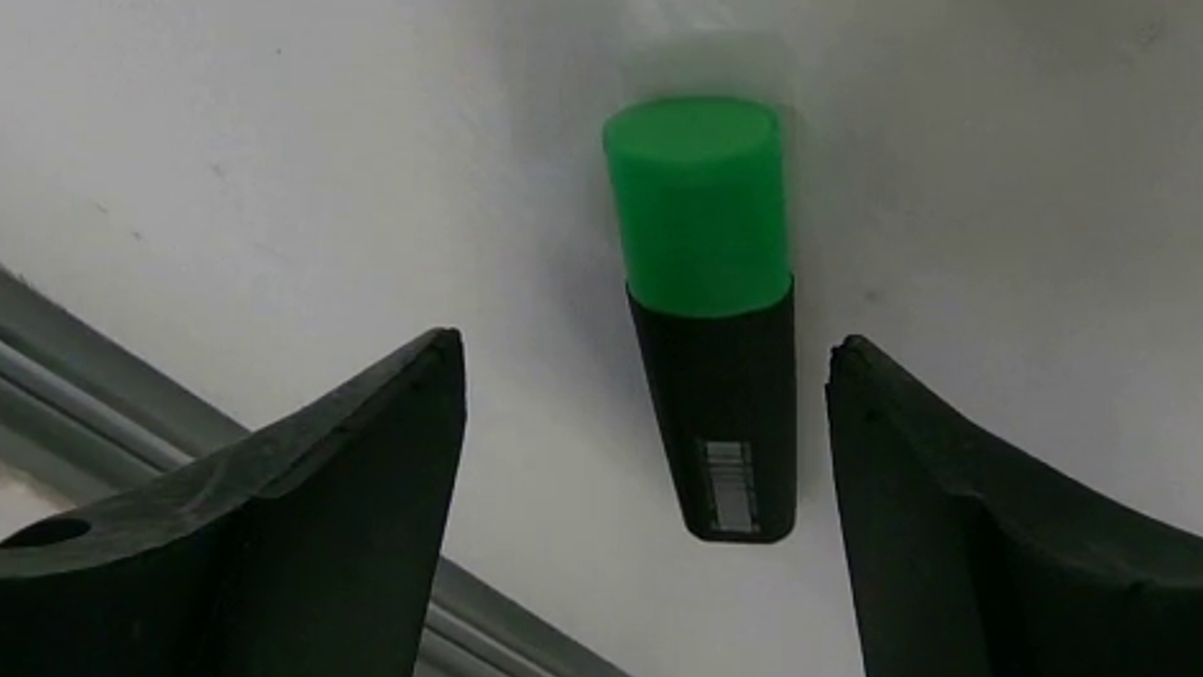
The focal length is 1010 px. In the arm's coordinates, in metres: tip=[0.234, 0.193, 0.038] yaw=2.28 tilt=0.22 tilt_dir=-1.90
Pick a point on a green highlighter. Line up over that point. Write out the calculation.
Green highlighter: at (696, 162)
Spot straight below the gripper: (654, 294)
Offset right in the image ≈ 0.006 m
Offset up in the image ≈ 0.025 m
Image right, in the arm's axes = (cos(yaw), sin(yaw)) = (cos(2.28), sin(2.28)) = (-0.651, 0.759)
Image up, in the arm's axes = (-sin(yaw), cos(yaw)) = (-0.759, -0.651)
Move = offset right * image right + offset up * image up = 0.006 * (-0.651, 0.759) + 0.025 * (-0.759, -0.651) = (-0.023, -0.012) m
Goal = tip + move = (0.234, 0.193) + (-0.023, -0.012) = (0.211, 0.181) m
Distance to move = sqrt((-0.023)^2 + (-0.012)^2) = 0.026 m
Lined up before the move (within 0.02 m)? 0.026 >= 0.02, so no
